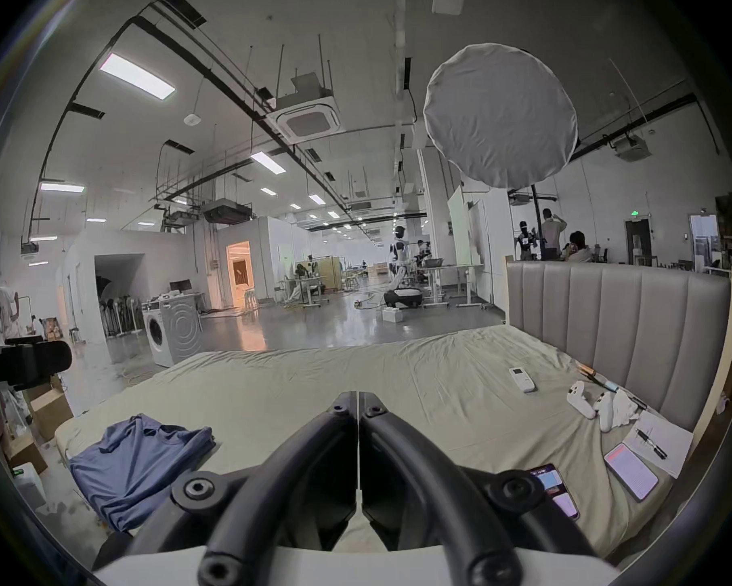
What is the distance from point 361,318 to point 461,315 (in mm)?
1690

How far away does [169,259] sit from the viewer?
5.77 meters

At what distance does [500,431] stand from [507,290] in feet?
2.91

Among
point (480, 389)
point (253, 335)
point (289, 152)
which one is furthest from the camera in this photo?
point (289, 152)

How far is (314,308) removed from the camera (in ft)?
18.87

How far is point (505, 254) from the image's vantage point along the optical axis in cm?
265.5

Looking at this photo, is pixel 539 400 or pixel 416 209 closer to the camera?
pixel 539 400

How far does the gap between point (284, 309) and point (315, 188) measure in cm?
462.5

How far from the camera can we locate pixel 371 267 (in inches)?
302.08

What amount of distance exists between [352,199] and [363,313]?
5.88 m

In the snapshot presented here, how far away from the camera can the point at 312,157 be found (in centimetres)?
717.0

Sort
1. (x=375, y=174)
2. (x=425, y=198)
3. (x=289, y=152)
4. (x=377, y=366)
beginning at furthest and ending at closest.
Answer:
(x=375, y=174), (x=425, y=198), (x=289, y=152), (x=377, y=366)

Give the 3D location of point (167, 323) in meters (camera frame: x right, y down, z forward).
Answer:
(-2.286, 0.342, 1.977)

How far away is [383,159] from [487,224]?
6.17 m

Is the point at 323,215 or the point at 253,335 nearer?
the point at 253,335

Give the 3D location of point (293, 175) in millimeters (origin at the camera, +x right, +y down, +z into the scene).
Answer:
(-2689, -4404, 7593)

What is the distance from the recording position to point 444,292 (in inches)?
206.27

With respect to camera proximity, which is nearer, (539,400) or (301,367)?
(539,400)

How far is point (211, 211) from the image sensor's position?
230.83 inches

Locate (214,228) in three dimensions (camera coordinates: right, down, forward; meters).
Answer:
(-5.686, -2.463, 7.227)

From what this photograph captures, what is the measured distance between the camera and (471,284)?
465.0cm

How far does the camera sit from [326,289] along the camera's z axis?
25.302 feet

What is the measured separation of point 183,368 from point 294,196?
26.625 feet
